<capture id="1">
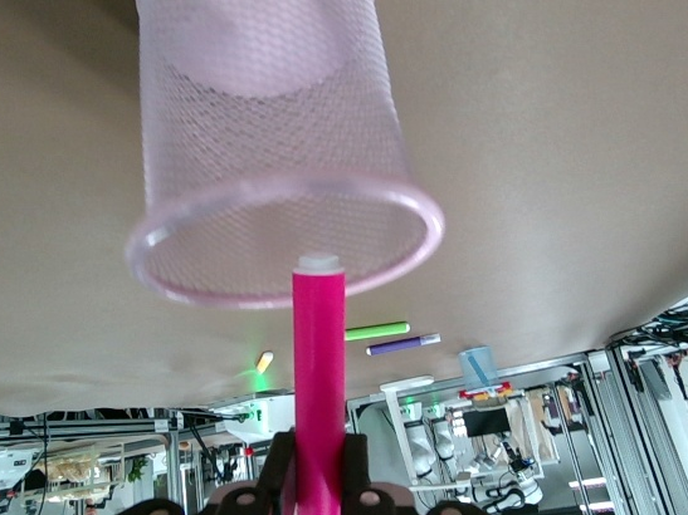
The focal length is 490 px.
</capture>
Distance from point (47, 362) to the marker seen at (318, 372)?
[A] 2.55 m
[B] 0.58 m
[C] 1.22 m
B
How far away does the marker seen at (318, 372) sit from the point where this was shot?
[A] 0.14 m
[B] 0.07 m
A
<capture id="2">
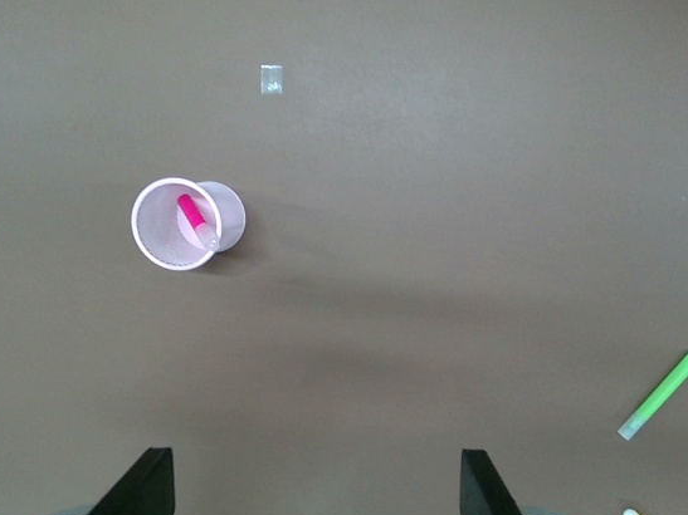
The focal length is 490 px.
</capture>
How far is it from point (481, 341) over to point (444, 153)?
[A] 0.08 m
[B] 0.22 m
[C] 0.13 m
B
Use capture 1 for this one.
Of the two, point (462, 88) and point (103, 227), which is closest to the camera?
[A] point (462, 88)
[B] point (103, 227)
A
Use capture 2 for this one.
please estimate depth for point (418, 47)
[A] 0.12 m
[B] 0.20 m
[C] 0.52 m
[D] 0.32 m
C
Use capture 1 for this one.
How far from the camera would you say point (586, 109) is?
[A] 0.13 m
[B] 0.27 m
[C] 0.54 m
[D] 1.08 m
B
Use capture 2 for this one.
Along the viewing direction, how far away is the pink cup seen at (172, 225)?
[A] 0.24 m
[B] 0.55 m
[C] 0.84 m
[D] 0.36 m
B
